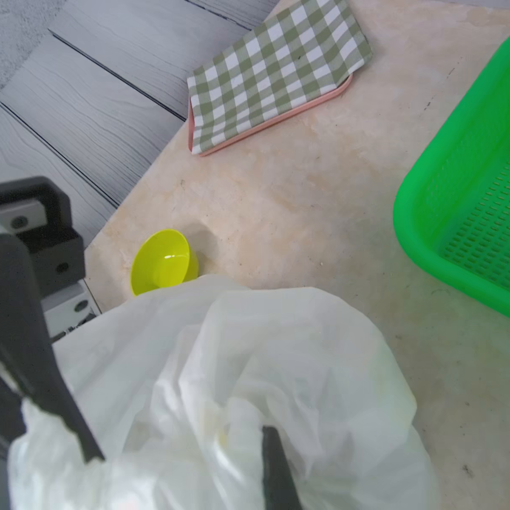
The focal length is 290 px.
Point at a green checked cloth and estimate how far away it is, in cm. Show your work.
Location: (300, 54)
Edges: (192, 110), (357, 24)
Size in pixels = sqrt((357 - 192)^2 + (110 - 24)^2) = 186 px
True size ≈ 31.1 cm
Depth = focal length * true size / size in pixels = 290 * 31.1 / 186 = 48.5 cm
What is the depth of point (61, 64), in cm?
46.3
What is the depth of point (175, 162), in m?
0.550
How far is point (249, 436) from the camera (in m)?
0.085
